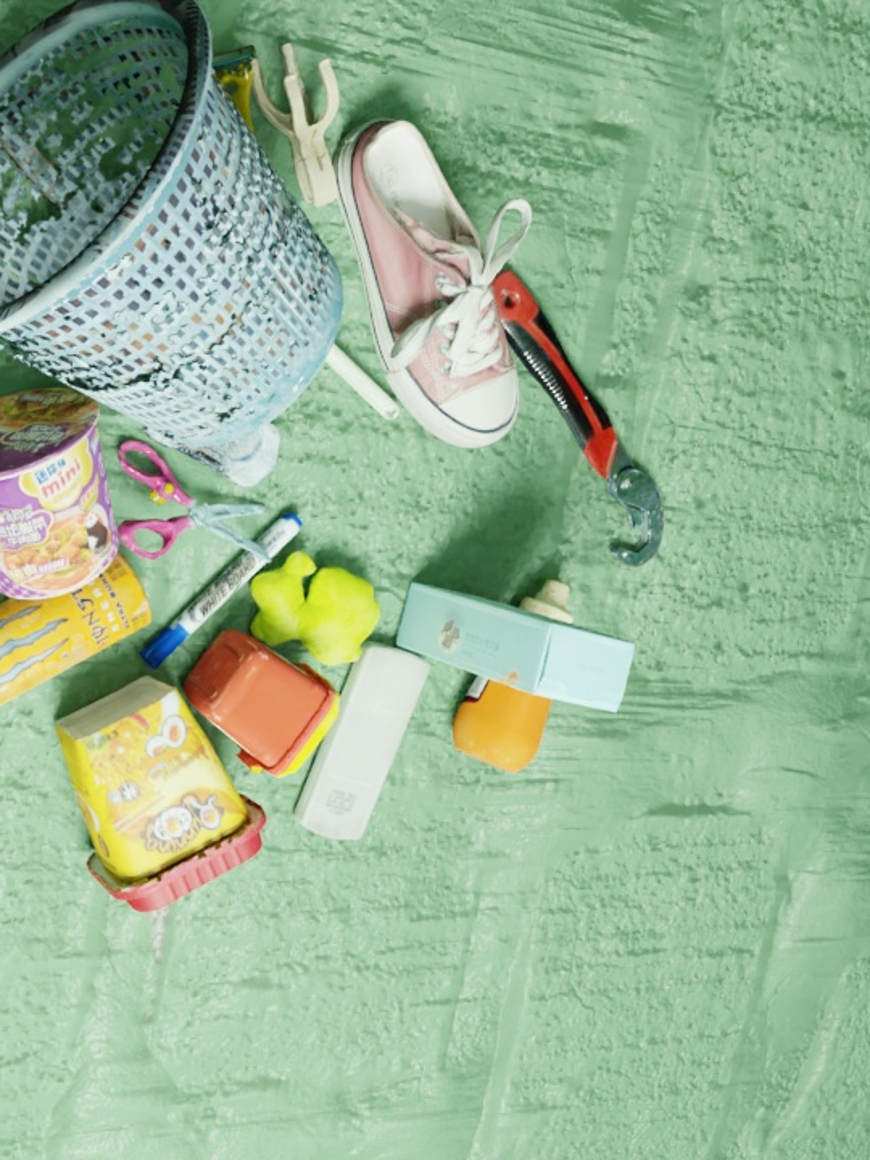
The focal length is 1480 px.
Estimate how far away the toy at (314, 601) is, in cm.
104.7
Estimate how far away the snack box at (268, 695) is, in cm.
101.5
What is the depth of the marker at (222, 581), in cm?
102.2
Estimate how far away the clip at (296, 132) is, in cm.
93.5
